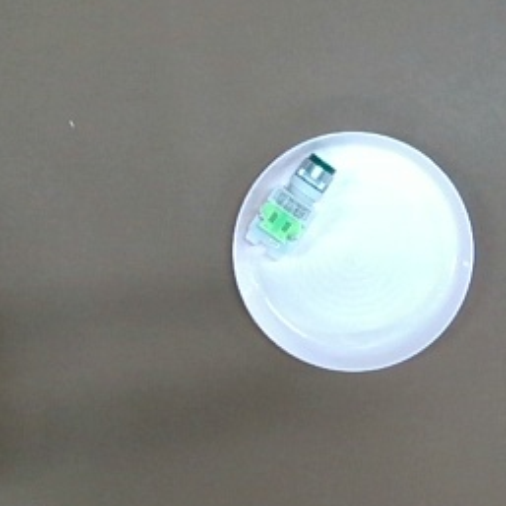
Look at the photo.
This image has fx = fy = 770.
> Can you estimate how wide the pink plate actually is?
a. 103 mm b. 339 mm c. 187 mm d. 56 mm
c
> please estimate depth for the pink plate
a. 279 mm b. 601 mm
b
